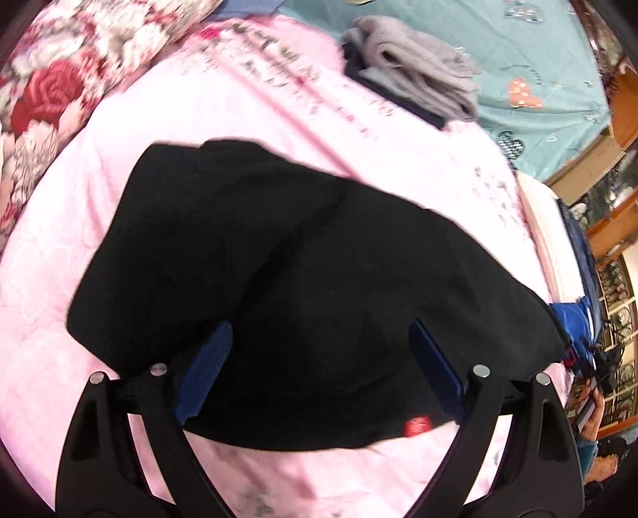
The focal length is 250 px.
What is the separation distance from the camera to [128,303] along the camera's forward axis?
0.088 metres

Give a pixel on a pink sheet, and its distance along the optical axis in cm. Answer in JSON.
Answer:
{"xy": [279, 100], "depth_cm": 24.6}

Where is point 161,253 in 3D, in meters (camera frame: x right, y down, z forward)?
(-0.078, 0.000, 0.104)

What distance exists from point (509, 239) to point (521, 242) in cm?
11.4

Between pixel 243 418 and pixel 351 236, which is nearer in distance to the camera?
pixel 243 418

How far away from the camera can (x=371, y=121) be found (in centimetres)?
30.8

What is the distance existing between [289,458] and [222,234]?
130 mm

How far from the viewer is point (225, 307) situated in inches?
4.44

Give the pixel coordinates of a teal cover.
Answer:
(538, 52)

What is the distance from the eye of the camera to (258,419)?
0.096 meters

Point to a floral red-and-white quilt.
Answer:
[60,80]

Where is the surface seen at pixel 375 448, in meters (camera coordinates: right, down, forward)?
(0.037, 0.127, 0.119)

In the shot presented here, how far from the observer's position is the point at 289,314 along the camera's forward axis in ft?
0.398

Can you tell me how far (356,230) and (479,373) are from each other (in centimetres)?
11.3

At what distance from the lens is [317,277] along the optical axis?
0.441 feet

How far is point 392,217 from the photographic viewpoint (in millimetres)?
172

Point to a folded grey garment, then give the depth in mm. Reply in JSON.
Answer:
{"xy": [419, 72], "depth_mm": 294}

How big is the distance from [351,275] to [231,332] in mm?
75

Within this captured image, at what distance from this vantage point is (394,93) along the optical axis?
338 millimetres

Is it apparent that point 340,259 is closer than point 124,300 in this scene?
No

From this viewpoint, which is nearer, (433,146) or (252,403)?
(252,403)
